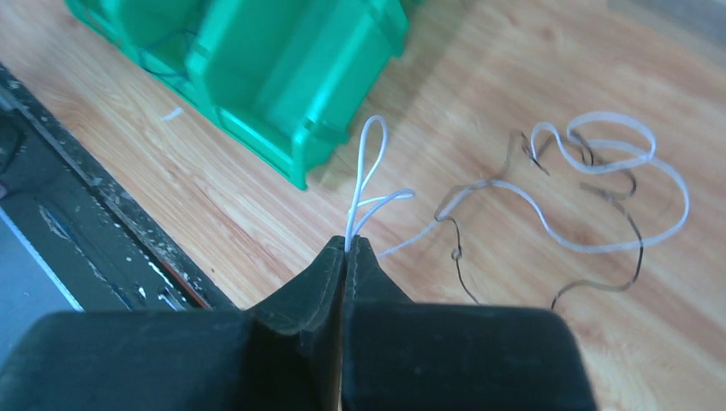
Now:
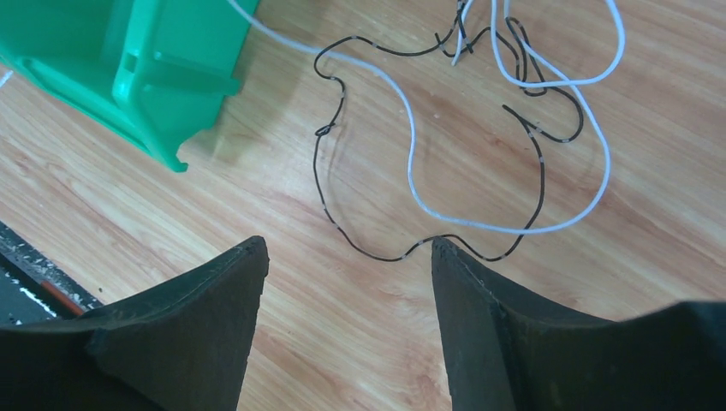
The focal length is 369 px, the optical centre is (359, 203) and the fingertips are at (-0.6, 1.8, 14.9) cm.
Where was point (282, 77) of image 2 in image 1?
[378, 137]
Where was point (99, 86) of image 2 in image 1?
[261, 130]
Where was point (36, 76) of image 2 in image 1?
[219, 118]
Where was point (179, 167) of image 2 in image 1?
[304, 188]
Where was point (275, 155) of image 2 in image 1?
[366, 188]
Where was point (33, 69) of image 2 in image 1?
[220, 114]
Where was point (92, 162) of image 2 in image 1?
[227, 176]
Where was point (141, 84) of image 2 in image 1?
[312, 138]
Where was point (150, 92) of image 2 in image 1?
[314, 142]
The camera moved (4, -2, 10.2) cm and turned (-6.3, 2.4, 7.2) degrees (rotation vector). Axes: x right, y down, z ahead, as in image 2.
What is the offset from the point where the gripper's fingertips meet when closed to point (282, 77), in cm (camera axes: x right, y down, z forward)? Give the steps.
Match in image 1: (378, 137)
Lens distortion: small
With the camera's turn undone = (378, 137) rotated by (6.3, -2.4, -7.2) degrees = (352, 93)
Disparity in x = 352 - 282 = 70 px
Pixels from centre = 352 - 359 = -7 px
Depth = (focal length * move right - pixels from centre * move ahead) / disparity = (369 * 4 - (-7) * 10.2) / 70 = (1476 - (-71.4)) / 70 = 1547.4 / 70 = 22.1 cm
Right of the camera = (x - centre x) * depth / focal length = (282 - 359) * 22.1 / 369 = -4.6 cm
Down from the camera = (y - centre y) * depth / focal length = (77 - 203) * 22.1 / 369 = -7.5 cm
Offset = (right, down, depth) - fingertips = (-4.6, -7.5, 22.1) - (-0.6, 1.8, 14.9) = (-4.0, -9.3, 7.2) cm
Between the fingers? no
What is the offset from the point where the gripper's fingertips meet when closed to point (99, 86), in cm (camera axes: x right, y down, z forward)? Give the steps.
Match in image 1: (261, 130)
Lens distortion: small
With the camera's turn undone = (261, 130) rotated by (6.3, -2.4, -7.2) degrees = (230, 100)
Disparity in x = 230 - 99 = 131 px
Pixels from centre = 230 - 359 = -129 px
Depth = (focal length * move right - pixels from centre * move ahead) / disparity = (369 * 4 - (-129) * 10.2) / 131 = (1476 - (-1315.8)) / 131 = 2791.8 / 131 = 21.3 cm
Right of the camera: about -15.2 cm
Down from the camera: about -6.9 cm
Offset = (right, down, depth) - fingertips = (-15.2, -6.9, 21.3) - (-0.6, 1.8, 14.9) = (-14.6, -8.7, 6.4) cm
Between the fingers? no
